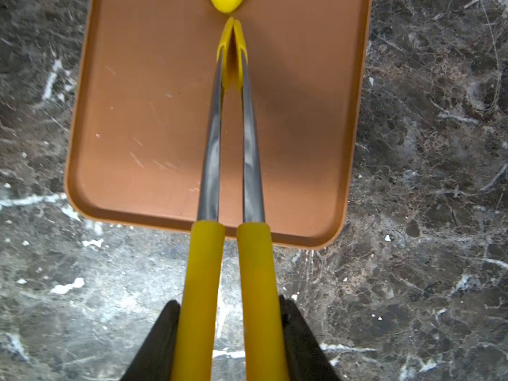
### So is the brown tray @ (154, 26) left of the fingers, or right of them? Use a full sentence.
For alignment with the brown tray, the direction of travel is left.

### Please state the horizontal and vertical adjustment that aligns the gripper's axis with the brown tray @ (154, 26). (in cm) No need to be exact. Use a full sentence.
To center the brown tray @ (154, 26) on the tool axis, the gripper moves 7 centimetres left and 10 centimetres up.

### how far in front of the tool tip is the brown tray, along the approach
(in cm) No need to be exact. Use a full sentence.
Along where the gripper points, the separation between its tips and the brown tray is 21 centimetres.

